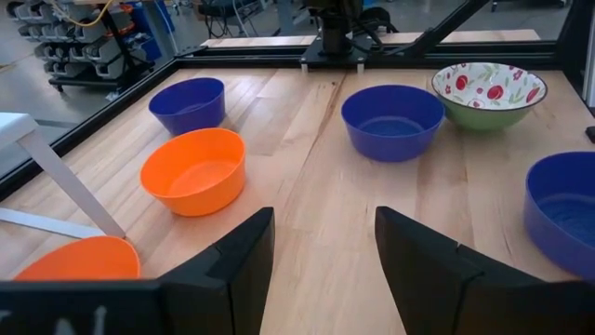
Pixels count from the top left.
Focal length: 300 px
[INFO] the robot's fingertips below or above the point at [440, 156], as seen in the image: below
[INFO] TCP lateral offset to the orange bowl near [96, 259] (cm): left 20.0
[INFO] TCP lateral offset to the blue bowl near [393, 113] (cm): right 12.1
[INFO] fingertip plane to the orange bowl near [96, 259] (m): 0.135
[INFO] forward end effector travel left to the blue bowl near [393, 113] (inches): 13.0
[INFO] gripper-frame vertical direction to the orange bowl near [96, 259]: down
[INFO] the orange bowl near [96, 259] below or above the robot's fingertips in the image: below
